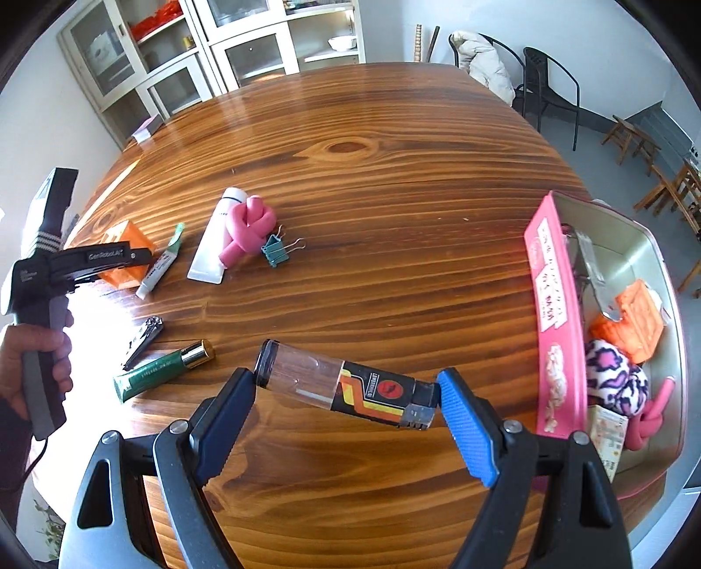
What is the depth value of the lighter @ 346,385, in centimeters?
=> Roughly 10.6 cm from the viewpoint.
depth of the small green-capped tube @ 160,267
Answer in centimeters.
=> Maybe 23.8 cm.
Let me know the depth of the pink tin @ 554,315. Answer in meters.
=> It's 0.150 m away.
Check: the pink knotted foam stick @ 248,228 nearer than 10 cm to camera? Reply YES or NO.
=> NO
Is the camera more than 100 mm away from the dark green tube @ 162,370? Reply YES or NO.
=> YES
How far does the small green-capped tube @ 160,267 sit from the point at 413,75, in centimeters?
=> Somewhere around 59.7 cm.
